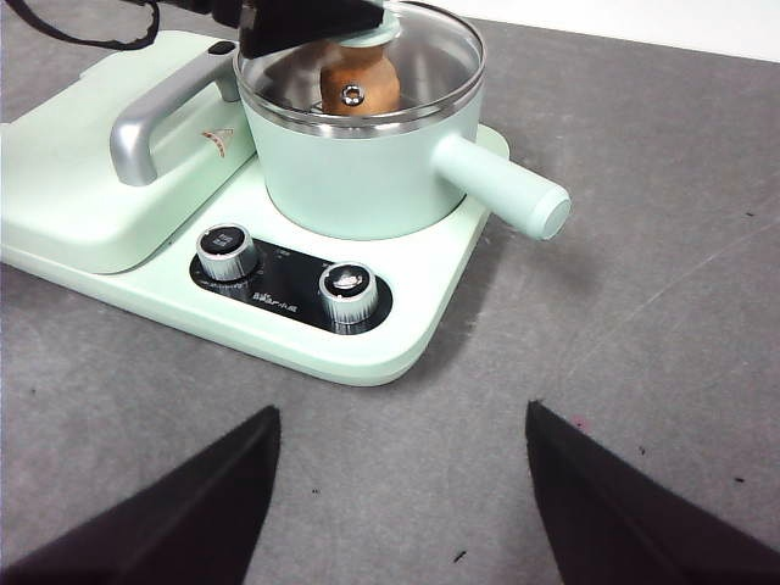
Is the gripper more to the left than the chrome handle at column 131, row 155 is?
nope
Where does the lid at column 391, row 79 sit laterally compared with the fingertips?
Looks like 0.2 inches to the left.
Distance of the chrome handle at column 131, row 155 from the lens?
About 13.4 inches.
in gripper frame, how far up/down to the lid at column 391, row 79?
The gripper should go 2.8 inches up.
